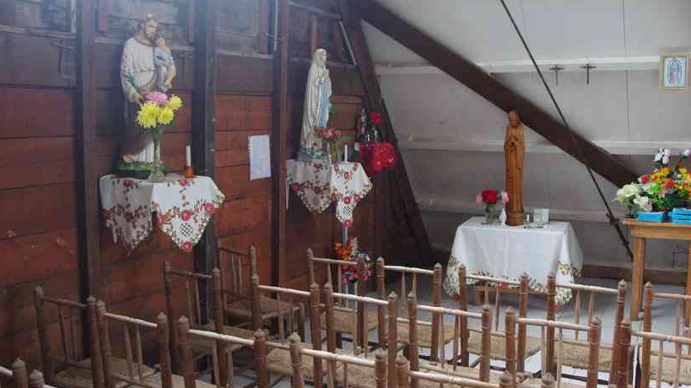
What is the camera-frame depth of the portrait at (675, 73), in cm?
486.8
